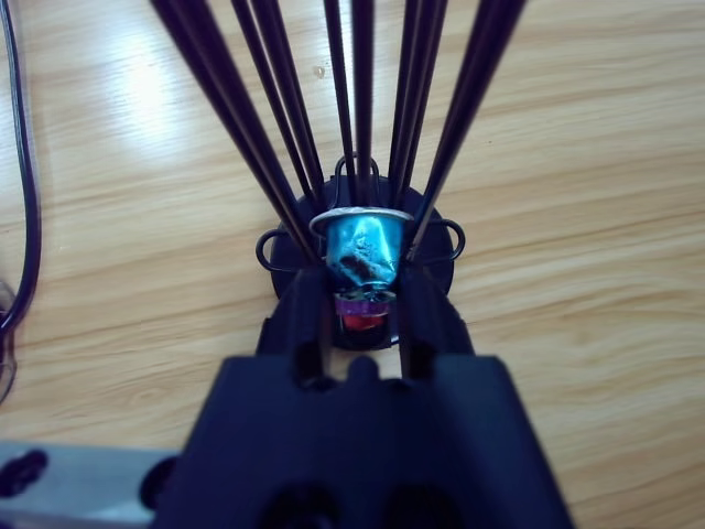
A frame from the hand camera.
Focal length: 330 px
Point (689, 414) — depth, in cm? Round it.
18
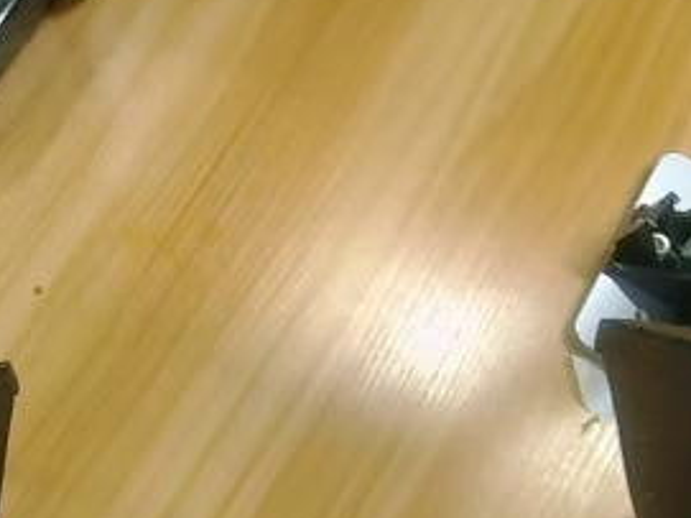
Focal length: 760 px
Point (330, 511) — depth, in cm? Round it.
32
